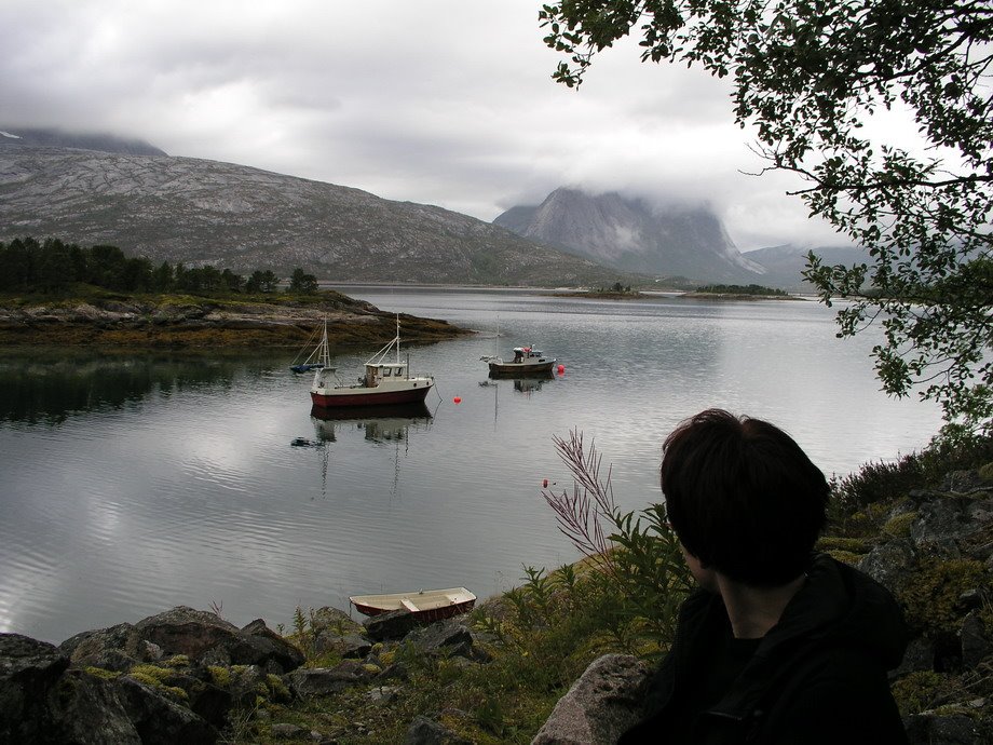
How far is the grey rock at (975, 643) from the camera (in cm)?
470.7
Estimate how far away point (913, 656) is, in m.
4.988
